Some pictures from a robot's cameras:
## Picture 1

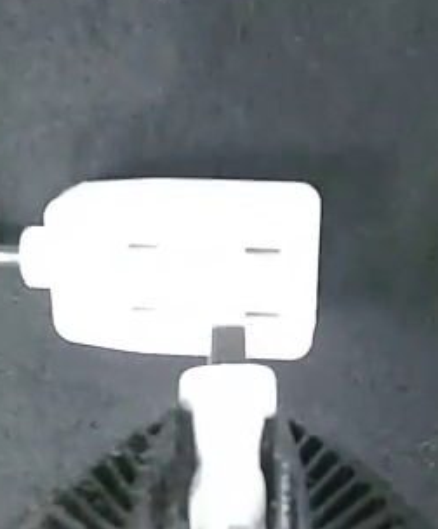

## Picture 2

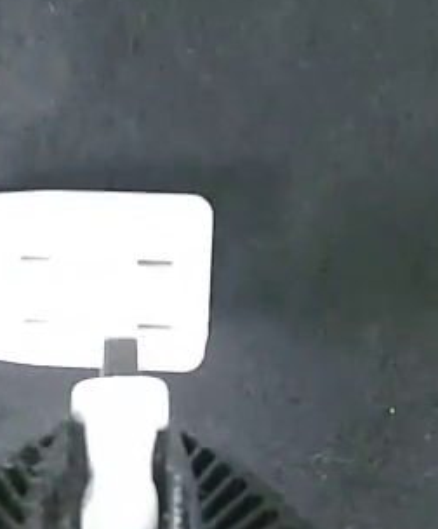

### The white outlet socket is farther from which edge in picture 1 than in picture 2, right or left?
left

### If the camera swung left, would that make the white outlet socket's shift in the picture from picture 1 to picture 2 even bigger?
no

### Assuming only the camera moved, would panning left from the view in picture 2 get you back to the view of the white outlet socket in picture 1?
yes

